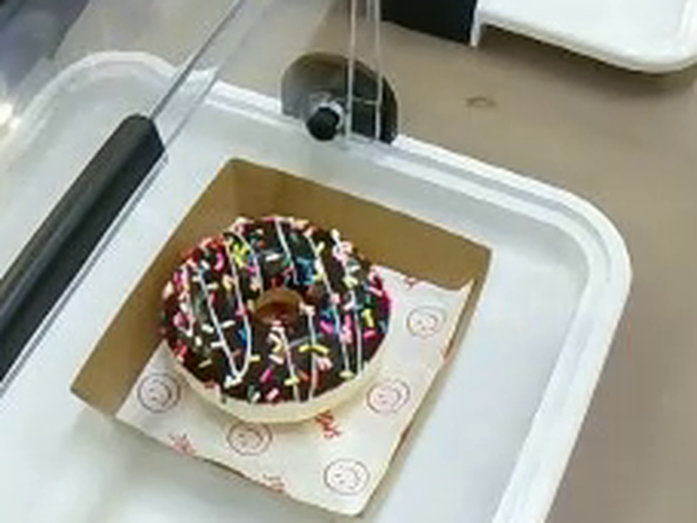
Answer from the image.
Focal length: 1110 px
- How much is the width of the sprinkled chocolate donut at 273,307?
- Looks like 9.0cm.
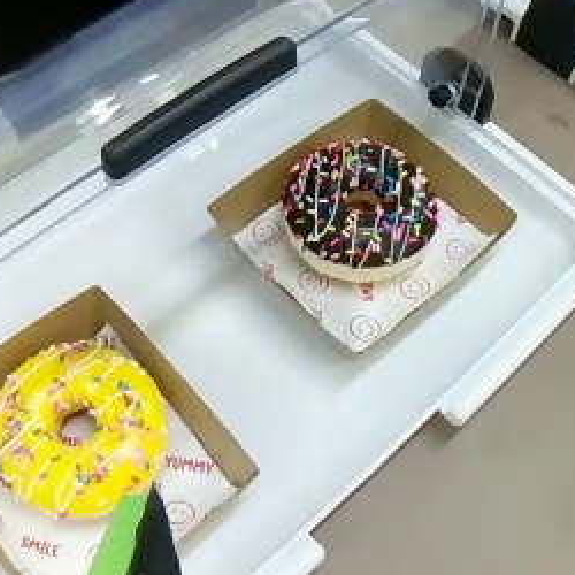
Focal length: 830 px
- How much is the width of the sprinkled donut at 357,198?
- Looks like 8.9cm.
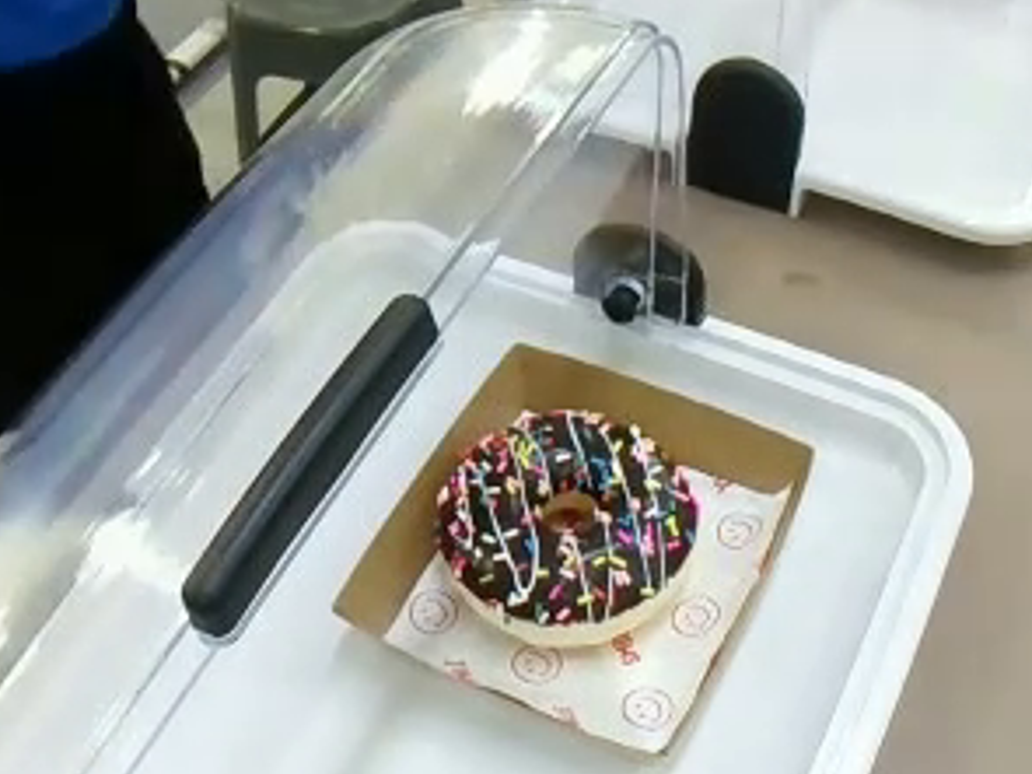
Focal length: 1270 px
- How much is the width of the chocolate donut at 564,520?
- Looks like 8.7cm.
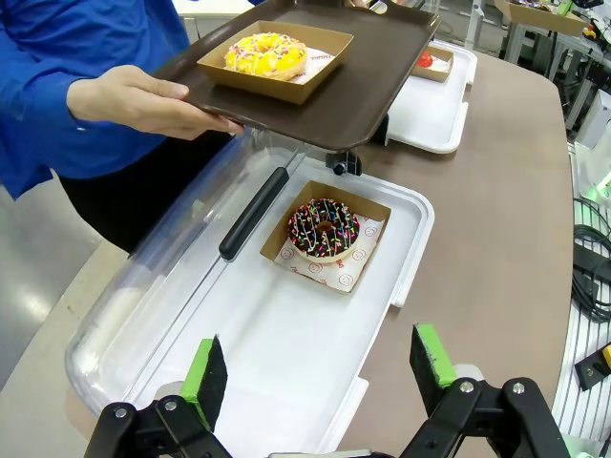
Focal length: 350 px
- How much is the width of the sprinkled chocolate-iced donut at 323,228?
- Looks like 8.7cm.
